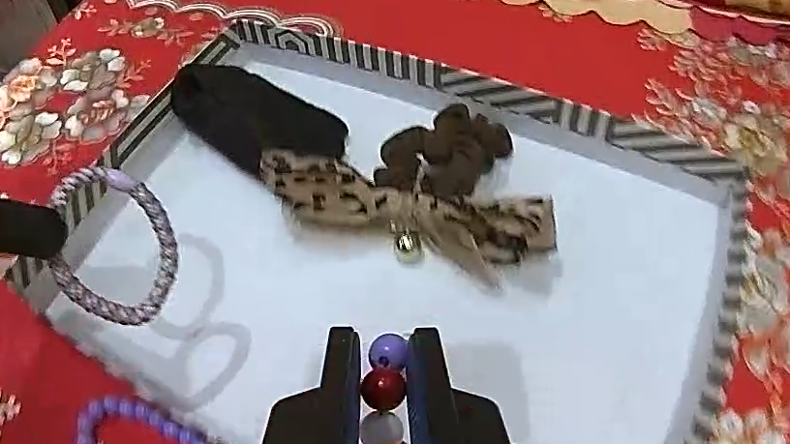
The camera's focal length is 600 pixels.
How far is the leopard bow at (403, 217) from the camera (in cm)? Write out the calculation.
Real size ≈ 14.0 cm
Endpoints: (277, 194), (555, 245)
Apparent size = √((555 − 277)² + (245 − 194)²) = 283 px
Distance from the camera = focal length × real size / apparent size = 600 × 14.0 / 283 = 29.7 cm
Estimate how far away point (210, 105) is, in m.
0.340
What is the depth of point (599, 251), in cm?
28.7
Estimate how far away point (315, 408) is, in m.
0.094
